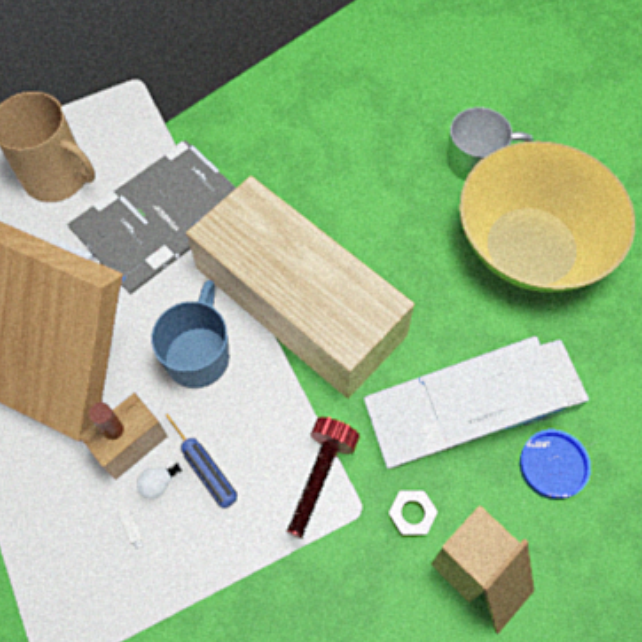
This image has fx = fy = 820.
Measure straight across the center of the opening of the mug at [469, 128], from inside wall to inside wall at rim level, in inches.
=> 2.7 inches
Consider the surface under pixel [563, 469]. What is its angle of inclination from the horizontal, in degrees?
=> 0°
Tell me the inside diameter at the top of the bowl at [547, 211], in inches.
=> 7.1 inches
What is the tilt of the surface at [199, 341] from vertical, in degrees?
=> 90°
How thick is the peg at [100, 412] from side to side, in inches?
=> 0.8 inches
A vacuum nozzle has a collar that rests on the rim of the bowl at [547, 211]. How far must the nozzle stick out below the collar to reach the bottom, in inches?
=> 2.9 inches
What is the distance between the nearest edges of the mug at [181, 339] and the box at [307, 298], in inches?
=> 0.3 inches
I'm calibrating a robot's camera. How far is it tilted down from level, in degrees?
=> 65°
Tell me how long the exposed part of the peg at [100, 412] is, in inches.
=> 2.1 inches
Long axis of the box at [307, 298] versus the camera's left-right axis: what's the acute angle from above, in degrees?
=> 42°
